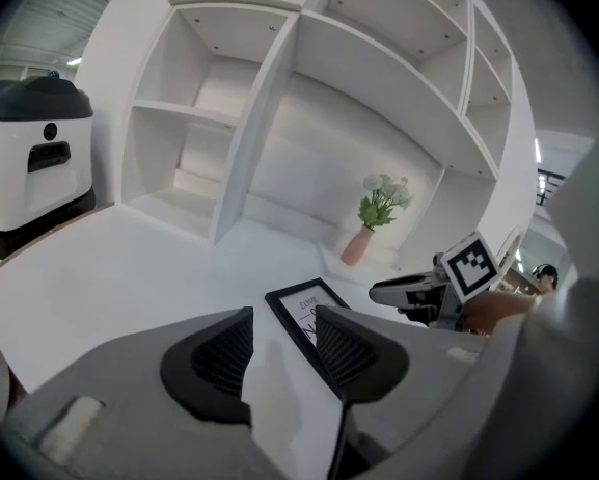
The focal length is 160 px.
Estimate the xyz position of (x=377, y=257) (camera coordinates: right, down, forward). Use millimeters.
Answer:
(335, 76, 642)

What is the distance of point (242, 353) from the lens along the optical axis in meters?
0.085

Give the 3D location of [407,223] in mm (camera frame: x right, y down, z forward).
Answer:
(467, -64, 605)

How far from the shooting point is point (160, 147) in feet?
0.984

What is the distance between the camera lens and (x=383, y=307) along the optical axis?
385mm

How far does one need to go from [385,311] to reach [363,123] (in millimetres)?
576

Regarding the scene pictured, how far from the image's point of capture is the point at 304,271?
383 mm

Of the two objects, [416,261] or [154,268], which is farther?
[416,261]

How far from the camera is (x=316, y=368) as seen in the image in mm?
180

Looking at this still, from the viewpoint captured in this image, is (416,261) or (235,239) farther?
(416,261)

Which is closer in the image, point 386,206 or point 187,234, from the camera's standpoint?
point 187,234

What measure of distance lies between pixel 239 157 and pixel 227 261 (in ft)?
0.679

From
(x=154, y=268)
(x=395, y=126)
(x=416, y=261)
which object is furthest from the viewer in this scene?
(x=416, y=261)

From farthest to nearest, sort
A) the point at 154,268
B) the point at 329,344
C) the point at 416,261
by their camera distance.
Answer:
the point at 416,261
the point at 154,268
the point at 329,344

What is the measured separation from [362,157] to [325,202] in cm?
20.4

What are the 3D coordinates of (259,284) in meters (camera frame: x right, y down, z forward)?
(-0.075, 0.084, 0.284)

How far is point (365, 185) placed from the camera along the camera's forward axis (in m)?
0.405

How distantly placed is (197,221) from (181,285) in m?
0.192

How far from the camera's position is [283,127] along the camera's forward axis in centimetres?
41.9

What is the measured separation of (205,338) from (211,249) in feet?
0.949

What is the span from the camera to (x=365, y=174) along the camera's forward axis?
1.653ft

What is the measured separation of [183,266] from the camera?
232 mm

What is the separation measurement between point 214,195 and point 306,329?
490 millimetres
